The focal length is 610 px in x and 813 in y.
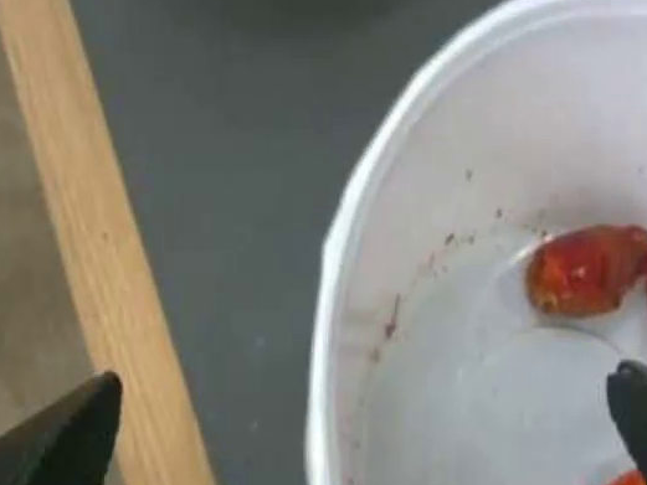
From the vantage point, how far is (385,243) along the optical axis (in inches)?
8.71

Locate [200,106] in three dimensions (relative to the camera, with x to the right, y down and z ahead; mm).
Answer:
(-58, -47, 287)

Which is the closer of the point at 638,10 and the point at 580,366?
the point at 638,10

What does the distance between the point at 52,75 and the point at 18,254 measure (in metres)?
0.891

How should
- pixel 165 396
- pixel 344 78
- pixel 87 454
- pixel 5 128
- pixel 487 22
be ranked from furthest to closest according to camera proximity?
1. pixel 5 128
2. pixel 344 78
3. pixel 165 396
4. pixel 487 22
5. pixel 87 454

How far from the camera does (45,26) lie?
301 mm

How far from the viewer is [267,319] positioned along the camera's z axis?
25.6 centimetres

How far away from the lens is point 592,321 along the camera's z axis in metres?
0.270

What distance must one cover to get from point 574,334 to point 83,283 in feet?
0.711

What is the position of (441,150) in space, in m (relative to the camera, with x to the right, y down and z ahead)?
(0.042, -0.024, 0.221)

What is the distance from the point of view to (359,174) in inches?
6.90

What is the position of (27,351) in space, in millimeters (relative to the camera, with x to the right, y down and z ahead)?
(-514, 144, 1023)

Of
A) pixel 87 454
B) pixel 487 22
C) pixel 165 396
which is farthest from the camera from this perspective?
pixel 165 396

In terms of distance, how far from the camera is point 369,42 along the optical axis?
0.310 m

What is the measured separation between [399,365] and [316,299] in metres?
0.042

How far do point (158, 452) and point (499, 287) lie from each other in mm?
157

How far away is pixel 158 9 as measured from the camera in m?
0.304

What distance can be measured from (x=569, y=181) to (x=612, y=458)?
90 millimetres

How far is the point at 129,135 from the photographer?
28.1 cm

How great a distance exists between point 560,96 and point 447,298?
76mm

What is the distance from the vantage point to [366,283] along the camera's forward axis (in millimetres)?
223

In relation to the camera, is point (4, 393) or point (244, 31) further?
point (4, 393)
